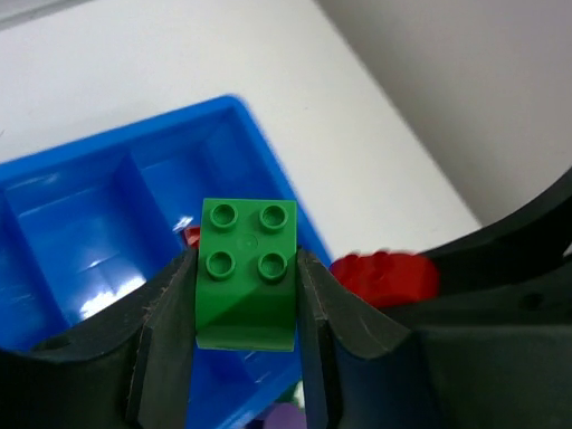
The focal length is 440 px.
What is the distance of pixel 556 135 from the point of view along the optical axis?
0.529 meters

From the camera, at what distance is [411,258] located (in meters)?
0.232

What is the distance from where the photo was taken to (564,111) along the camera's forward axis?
51.0cm

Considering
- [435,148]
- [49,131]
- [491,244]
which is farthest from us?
[435,148]

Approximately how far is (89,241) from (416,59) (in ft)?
1.523

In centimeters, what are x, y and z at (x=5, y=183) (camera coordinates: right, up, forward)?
(-15.5, 1.7, 23.3)

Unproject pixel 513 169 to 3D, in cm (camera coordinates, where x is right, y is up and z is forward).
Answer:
(29.8, 6.0, 58.2)

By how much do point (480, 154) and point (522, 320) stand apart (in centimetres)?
47.4

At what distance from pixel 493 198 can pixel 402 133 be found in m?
0.171

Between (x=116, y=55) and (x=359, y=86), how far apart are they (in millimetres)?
295

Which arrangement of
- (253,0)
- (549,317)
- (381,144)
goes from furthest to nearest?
1. (381,144)
2. (253,0)
3. (549,317)

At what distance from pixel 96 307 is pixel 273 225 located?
22.0cm

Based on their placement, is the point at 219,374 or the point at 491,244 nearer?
the point at 491,244

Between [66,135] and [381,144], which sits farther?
[381,144]

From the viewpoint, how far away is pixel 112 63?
377 millimetres

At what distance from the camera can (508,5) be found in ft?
1.581

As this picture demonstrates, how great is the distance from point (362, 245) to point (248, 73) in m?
0.219

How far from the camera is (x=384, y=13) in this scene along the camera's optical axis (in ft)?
1.852

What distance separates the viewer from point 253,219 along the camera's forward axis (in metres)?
0.143

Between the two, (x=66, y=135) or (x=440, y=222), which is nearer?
(x=66, y=135)

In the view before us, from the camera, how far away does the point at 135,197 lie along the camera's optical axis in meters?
0.318

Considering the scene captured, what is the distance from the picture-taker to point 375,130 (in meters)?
0.540

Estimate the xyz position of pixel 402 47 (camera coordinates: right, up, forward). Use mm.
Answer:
(153, 220, 576)
